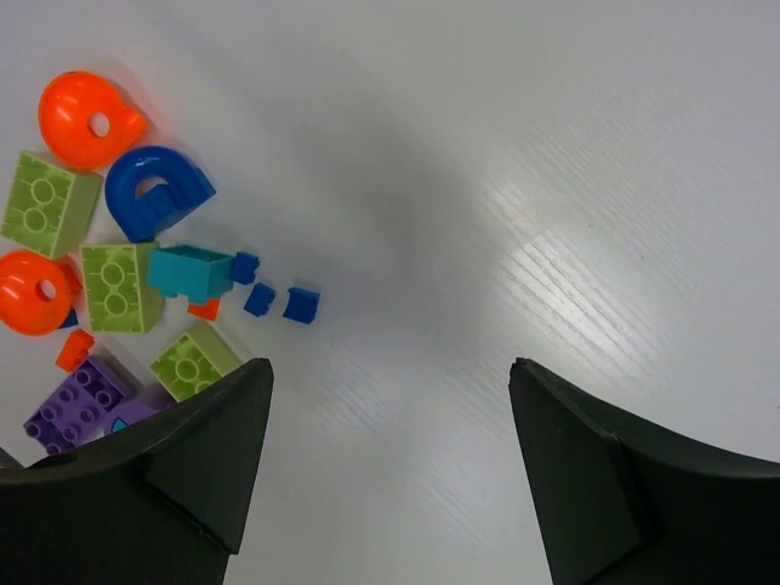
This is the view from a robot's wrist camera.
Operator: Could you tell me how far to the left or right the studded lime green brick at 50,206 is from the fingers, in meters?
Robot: Left 0.179 meters.
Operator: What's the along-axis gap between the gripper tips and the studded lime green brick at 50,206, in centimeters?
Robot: 12.0 centimeters.
